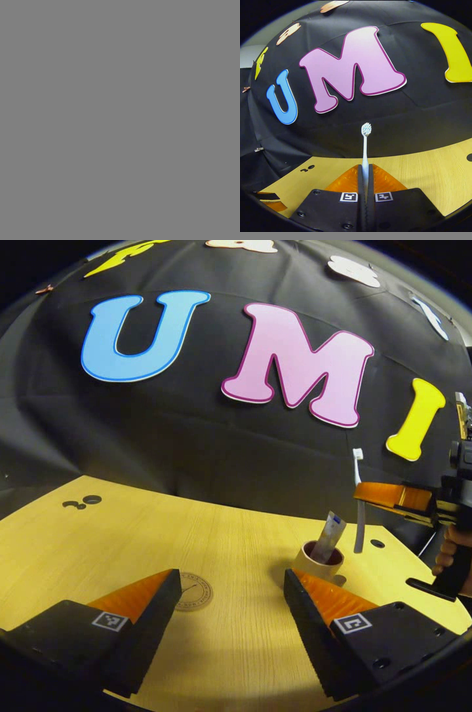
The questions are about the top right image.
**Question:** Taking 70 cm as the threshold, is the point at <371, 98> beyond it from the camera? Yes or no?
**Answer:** no

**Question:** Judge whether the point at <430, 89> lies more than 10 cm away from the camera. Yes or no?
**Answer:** yes

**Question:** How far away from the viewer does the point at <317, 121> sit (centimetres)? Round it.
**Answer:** 45 cm

